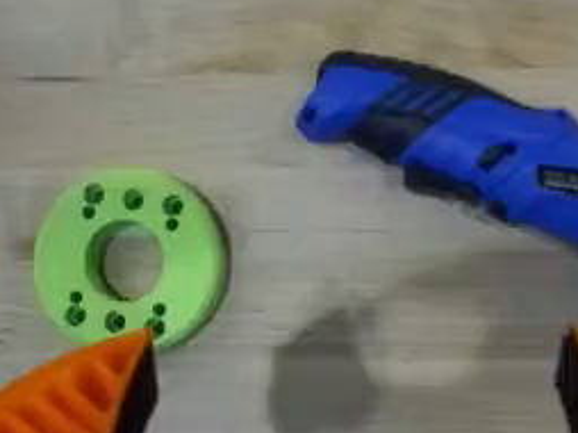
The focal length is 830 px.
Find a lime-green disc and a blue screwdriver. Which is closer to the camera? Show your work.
Lime-green disc: pixel (126, 197), depth ~ 39.0 cm
Blue screwdriver: pixel (499, 156), depth ~ 35.2 cm
Comparison: 35.2 < 39.0
Answer: blue screwdriver
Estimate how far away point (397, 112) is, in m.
0.361
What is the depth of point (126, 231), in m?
0.406
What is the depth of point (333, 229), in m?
0.399
